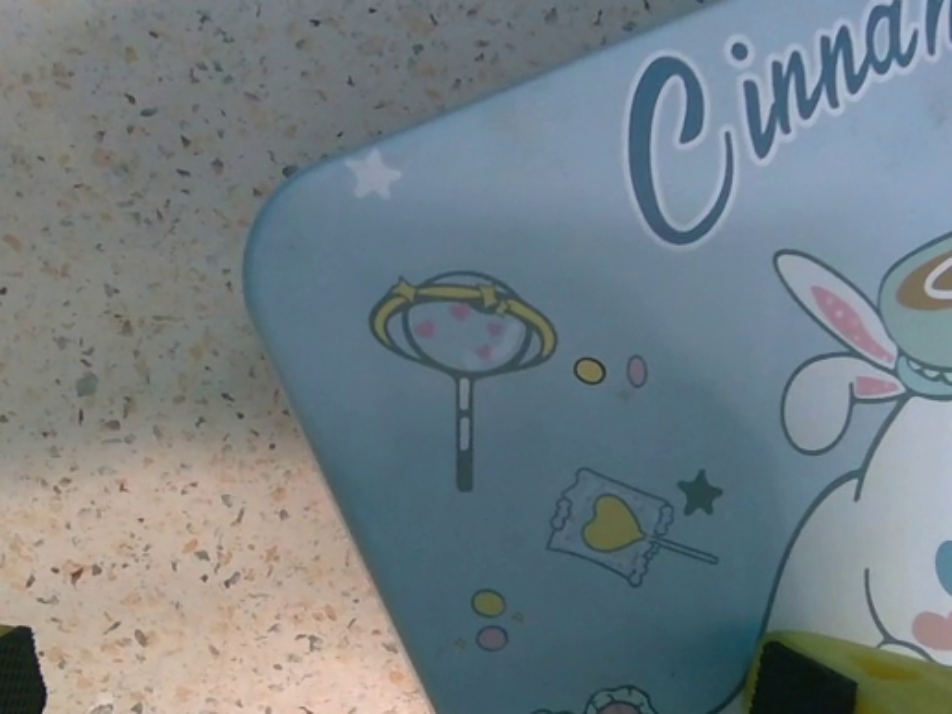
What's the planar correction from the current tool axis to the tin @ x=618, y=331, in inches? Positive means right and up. +1.1, +1.6
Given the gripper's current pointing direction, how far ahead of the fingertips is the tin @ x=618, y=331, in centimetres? 1.6
